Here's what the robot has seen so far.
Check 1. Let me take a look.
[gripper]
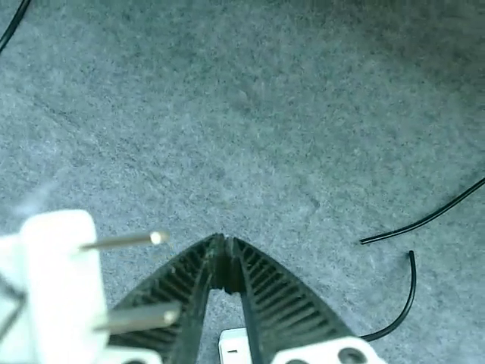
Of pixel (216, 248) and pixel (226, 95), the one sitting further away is pixel (226, 95).
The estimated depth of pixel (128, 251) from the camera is 27 cm.
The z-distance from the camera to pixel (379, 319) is 26 cm.
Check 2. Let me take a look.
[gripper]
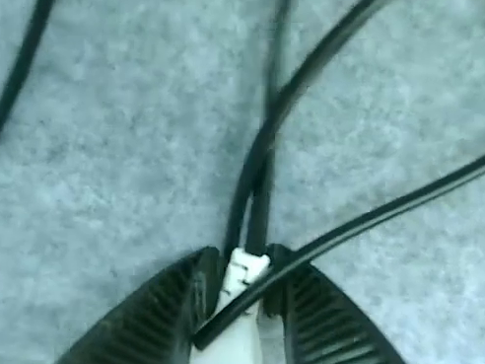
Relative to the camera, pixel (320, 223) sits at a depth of 13 cm.
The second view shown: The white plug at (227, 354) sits 11 cm from the camera.
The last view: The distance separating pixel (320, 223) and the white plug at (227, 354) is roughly 4 cm.
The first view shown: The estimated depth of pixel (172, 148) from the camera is 28 cm.
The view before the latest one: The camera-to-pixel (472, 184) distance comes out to 27 cm.
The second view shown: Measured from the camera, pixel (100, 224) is 13 cm away.
